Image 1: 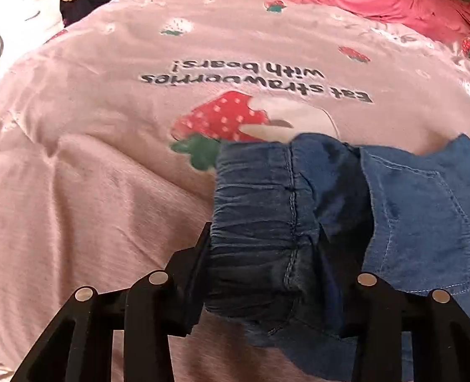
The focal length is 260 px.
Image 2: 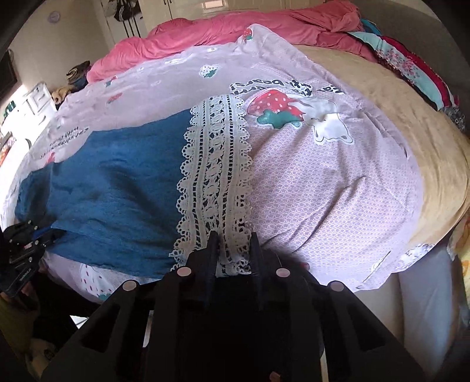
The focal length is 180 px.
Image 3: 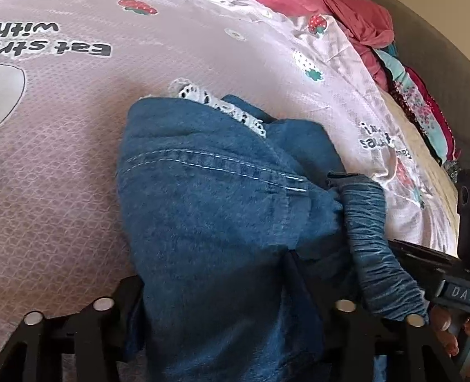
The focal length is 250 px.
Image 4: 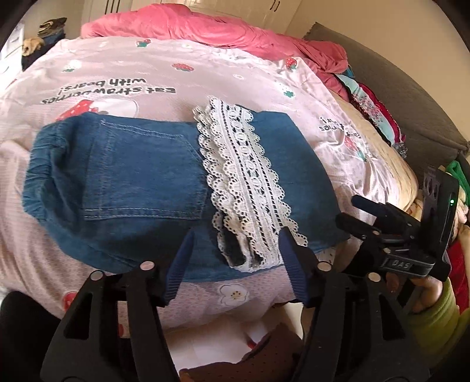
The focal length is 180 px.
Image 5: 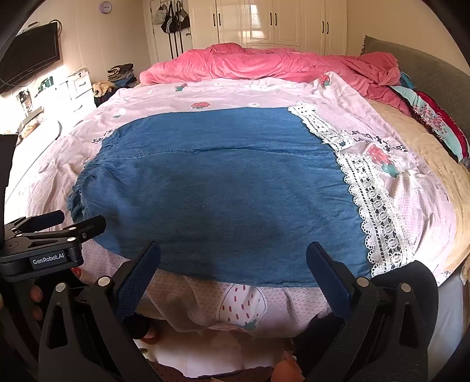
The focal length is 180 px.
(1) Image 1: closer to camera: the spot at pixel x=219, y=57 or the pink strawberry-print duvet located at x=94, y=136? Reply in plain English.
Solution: Weighing the spot at pixel x=219, y=57 against the pink strawberry-print duvet located at x=94, y=136 for camera distance, the nearer is the pink strawberry-print duvet located at x=94, y=136.
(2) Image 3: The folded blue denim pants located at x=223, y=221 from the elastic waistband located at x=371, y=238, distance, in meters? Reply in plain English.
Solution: The actual distance between the folded blue denim pants located at x=223, y=221 and the elastic waistband located at x=371, y=238 is close to 0.083 m.
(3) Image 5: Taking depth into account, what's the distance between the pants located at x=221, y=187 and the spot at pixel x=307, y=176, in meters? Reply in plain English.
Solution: The real-world distance between the pants located at x=221, y=187 and the spot at pixel x=307, y=176 is approximately 0.118 m.
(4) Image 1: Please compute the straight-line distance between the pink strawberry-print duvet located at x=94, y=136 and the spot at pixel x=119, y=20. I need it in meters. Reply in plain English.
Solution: Straight-line distance, the pink strawberry-print duvet located at x=94, y=136 to the spot at pixel x=119, y=20: 0.367 m.
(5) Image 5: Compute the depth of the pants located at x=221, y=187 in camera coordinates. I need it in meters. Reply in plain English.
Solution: Seen from the camera, the pants located at x=221, y=187 lies at a depth of 0.220 m.
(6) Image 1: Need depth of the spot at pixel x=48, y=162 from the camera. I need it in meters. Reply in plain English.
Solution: The estimated depth of the spot at pixel x=48, y=162 from the camera is 0.174 m.
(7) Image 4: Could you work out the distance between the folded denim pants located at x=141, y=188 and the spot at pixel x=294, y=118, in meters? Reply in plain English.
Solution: Between the folded denim pants located at x=141, y=188 and the spot at pixel x=294, y=118, the distance is 0.361 m.
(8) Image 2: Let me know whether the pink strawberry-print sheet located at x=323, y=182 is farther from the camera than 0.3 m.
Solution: No.
